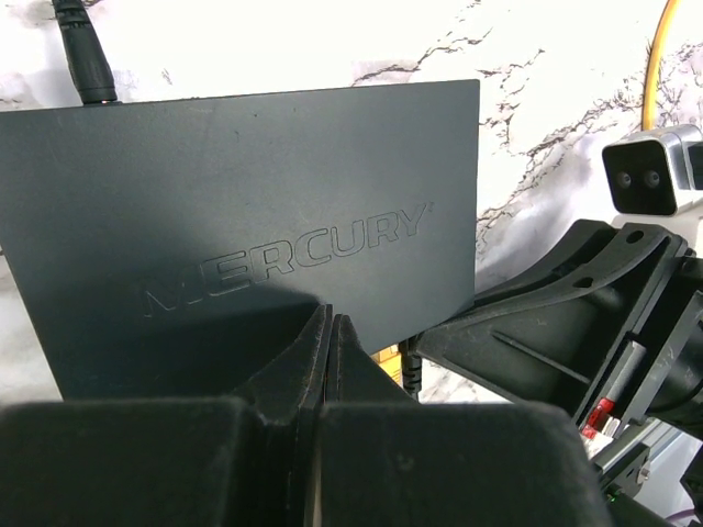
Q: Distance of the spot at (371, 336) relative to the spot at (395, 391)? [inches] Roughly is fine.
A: 3
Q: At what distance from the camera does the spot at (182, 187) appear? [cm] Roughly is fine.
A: 11
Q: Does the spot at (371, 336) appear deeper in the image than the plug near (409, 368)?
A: No
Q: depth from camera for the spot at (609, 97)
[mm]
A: 262
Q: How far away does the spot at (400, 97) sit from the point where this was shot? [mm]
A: 145
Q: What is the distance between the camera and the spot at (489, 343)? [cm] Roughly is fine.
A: 20
